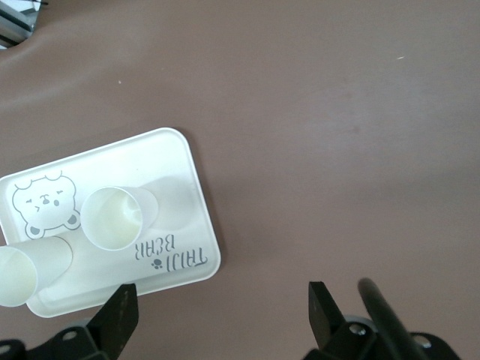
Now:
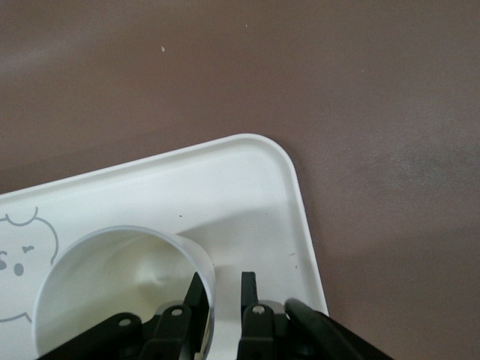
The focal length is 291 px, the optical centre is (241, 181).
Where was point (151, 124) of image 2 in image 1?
[117, 123]
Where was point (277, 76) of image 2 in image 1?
[180, 96]
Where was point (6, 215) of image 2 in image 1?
[45, 175]
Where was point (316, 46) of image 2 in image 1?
[198, 80]
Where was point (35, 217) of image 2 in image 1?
[61, 175]
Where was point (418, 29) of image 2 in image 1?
[247, 70]
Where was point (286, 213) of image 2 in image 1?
[187, 165]
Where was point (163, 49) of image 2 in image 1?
[119, 82]
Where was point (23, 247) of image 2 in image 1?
[57, 191]
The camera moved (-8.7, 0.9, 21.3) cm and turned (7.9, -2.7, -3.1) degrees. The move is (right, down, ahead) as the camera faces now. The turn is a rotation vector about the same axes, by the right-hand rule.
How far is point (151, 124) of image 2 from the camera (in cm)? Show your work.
Match in image 1: (117, 123)
Lens distortion: small
Corrected for the turn = (117, 123) rotated by (-7.9, 2.7, 3.1) degrees = (137, 159)
Parallax in y = 159 − 124 = 35 px
Pixels from centre = 159 − 181 = -22 px
Depth = (focal length × move down − pixels from centre × move ahead) ÷ parallax = (291 × 0.9 − (-22) × 21.3) ÷ 35 = (261.9 − (-468.6)) ÷ 35 = 730.5 ÷ 35 = 20.9 cm
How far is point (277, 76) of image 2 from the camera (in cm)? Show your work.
Match in image 1: (180, 96)
Lens distortion: small
Corrected for the turn = (180, 96) rotated by (-7.9, 2.7, 3.1) degrees = (199, 136)
Parallax in x = 199 − 277 = -78 px
Pixels from centre = 199 − 241 = -42 px
Depth = (focal length × move right − pixels from centre × move ahead) ÷ parallax = (291 × (-8.7) − (-42) × 21.3) ÷ (-78) = (-2531.7 − (-894.6)) ÷ (-78) = -1637.1 ÷ (-78) = 21.0 cm
